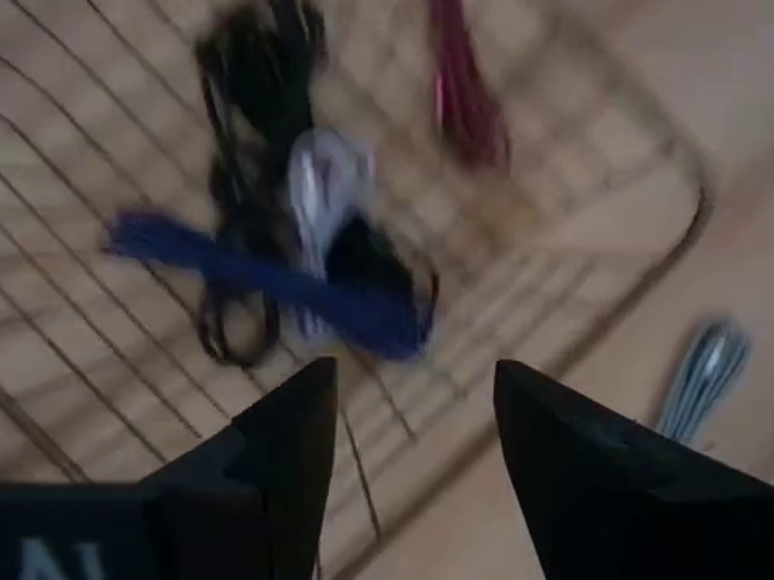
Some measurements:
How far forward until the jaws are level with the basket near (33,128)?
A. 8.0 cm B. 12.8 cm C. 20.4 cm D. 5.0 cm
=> C. 20.4 cm
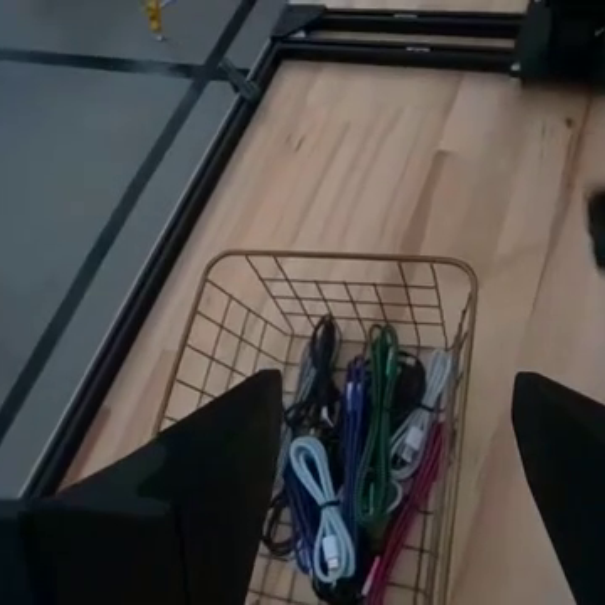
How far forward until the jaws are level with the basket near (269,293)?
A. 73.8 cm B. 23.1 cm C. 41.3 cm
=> C. 41.3 cm
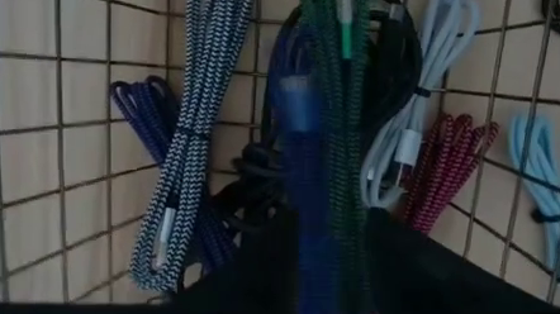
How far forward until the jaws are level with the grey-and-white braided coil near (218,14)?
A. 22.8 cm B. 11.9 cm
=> B. 11.9 cm
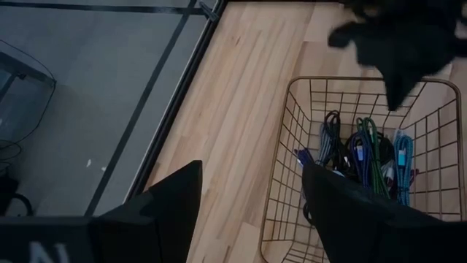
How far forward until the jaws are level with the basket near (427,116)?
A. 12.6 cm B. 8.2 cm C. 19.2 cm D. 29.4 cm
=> D. 29.4 cm
